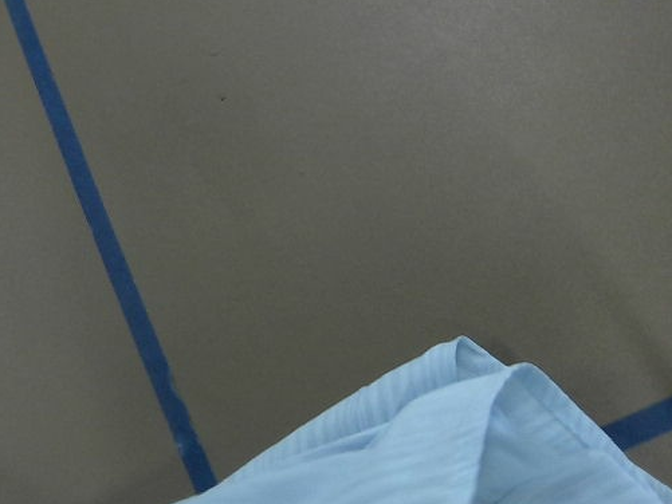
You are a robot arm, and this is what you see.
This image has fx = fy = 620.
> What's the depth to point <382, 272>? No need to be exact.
Close to 23 centimetres.
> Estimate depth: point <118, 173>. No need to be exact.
It's about 27 centimetres away.
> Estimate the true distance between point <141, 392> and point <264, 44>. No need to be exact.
roughly 15 centimetres
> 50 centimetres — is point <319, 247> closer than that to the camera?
Yes.
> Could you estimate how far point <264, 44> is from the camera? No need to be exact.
Its depth is about 26 centimetres.
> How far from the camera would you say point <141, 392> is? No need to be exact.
25 centimetres.
